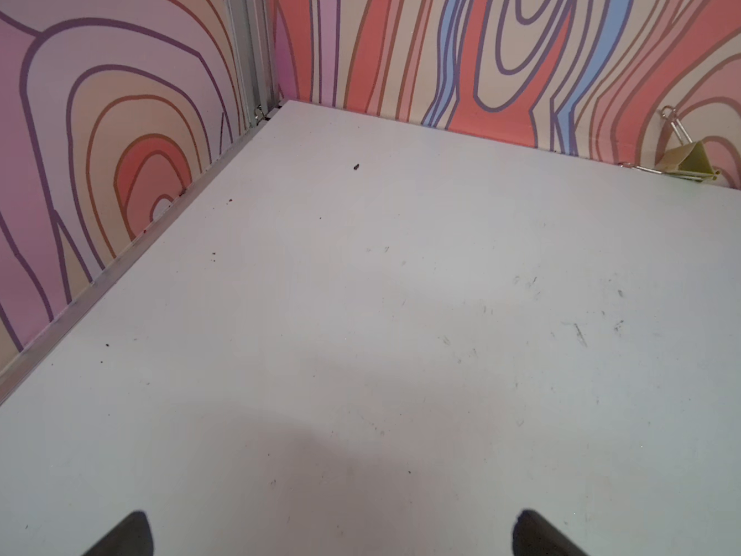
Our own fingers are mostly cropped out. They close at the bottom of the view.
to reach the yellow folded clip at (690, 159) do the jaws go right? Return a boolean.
True

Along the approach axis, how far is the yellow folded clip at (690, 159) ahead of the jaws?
Roughly 294 mm ahead of the tips.

